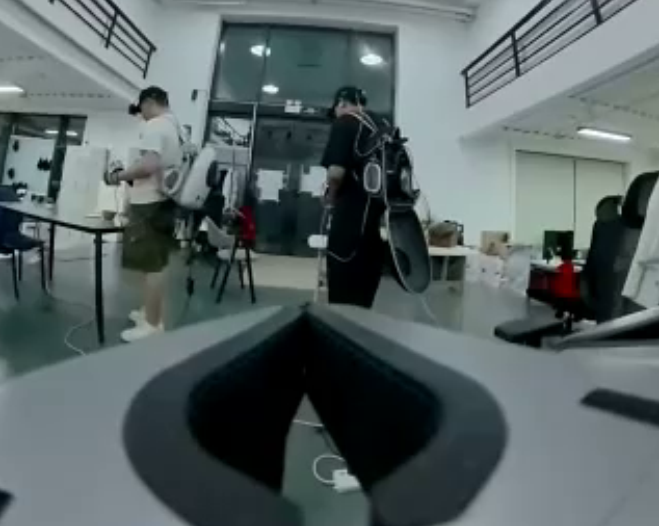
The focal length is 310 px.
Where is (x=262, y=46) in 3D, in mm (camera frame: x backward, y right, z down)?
(-4648, -1193, -3873)

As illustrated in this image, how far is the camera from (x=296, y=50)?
4.738 m

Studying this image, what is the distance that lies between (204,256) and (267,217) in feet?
4.423

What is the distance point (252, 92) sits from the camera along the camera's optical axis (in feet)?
15.747

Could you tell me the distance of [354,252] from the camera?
66.42 inches

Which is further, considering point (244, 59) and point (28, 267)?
point (244, 59)

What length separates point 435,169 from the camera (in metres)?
4.966

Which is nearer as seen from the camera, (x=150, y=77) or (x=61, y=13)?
(x=61, y=13)

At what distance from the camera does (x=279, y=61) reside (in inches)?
186.82

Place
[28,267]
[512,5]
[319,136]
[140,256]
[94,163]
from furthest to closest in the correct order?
[319,136], [94,163], [512,5], [28,267], [140,256]

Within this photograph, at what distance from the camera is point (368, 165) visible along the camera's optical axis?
1.553 m

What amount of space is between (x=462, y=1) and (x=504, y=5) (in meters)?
1.181

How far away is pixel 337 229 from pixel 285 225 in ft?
12.483

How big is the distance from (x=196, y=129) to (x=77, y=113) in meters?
2.254

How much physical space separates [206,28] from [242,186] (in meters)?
2.982

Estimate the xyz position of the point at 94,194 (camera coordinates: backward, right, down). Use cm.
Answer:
(-402.1, -362.4, -84.1)

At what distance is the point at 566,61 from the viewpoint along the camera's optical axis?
2.507 metres

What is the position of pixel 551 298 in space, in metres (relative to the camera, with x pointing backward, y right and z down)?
(-2.134, 1.596, 0.342)

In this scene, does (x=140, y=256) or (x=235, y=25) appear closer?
(x=140, y=256)

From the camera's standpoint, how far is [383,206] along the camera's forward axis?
1.635 meters

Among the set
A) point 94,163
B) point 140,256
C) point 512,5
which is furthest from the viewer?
point 94,163

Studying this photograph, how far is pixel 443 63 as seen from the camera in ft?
15.242

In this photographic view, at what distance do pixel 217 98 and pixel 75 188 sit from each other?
286.6 cm
